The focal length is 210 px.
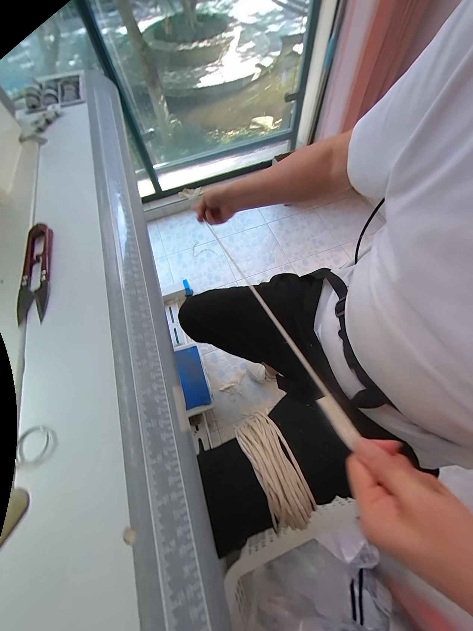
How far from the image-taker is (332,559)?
46.7 cm

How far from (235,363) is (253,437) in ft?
1.907

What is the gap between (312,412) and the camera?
34.3 centimetres

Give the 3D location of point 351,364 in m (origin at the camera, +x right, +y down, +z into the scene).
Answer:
(0.157, 0.066, 0.290)

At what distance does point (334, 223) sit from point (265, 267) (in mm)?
511

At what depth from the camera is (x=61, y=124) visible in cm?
33.4

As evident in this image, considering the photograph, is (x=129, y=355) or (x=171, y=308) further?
(x=171, y=308)

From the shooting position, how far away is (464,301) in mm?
167

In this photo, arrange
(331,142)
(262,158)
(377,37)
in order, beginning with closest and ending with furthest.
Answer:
(331,142) → (377,37) → (262,158)

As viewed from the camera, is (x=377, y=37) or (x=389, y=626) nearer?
(x=389, y=626)

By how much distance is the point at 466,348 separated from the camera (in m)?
0.171

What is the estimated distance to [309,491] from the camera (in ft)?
0.904

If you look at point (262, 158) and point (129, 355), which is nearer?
point (129, 355)

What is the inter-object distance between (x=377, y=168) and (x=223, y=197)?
0.340 meters

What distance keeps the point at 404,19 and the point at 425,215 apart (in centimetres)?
119.8

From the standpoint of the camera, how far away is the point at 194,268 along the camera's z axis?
43.92 inches

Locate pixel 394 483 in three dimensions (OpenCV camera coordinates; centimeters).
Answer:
(12.5, 13.3, 16.9)

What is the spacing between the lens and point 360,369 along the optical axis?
0.281 meters

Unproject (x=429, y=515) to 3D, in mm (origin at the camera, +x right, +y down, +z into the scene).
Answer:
(130, 135, 144)

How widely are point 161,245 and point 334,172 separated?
102.4 centimetres

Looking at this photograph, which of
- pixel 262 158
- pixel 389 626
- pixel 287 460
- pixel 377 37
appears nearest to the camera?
pixel 287 460

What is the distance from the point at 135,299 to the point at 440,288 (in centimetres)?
27.7

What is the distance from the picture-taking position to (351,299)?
28.8 cm
